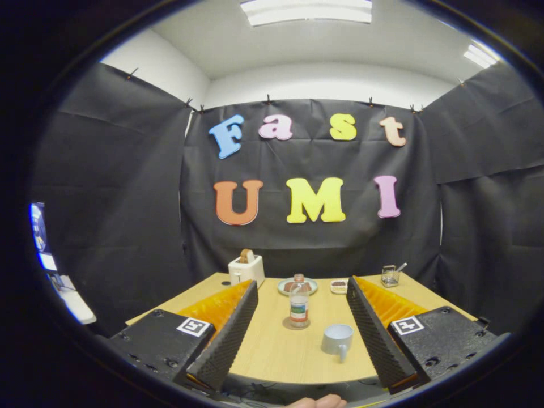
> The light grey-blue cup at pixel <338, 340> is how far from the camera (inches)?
11.6 inches
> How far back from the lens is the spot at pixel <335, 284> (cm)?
78.0 centimetres
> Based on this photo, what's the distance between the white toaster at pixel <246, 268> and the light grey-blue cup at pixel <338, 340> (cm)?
55.1 centimetres
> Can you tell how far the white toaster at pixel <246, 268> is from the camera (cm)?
78.1 centimetres
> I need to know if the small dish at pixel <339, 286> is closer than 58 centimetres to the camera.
nope
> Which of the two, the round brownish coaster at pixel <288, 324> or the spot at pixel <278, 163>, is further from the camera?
the spot at pixel <278, 163>
